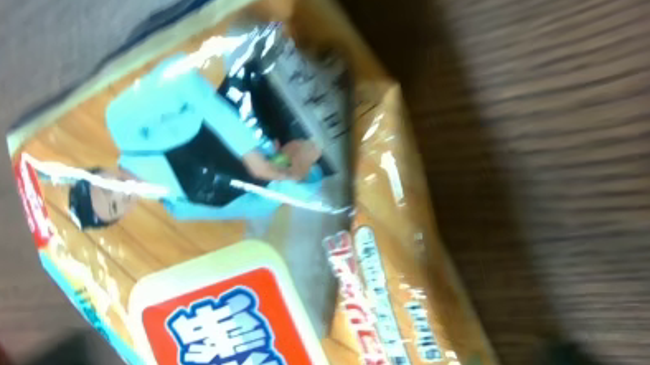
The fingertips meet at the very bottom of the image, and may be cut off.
The approach-axis offset between the TCP and the bag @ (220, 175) is 4.4 cm.
Laterally, the bag lies away from the gripper tips by 2.3 cm left.
In the wrist camera frame, the gripper points at the bag by going up.
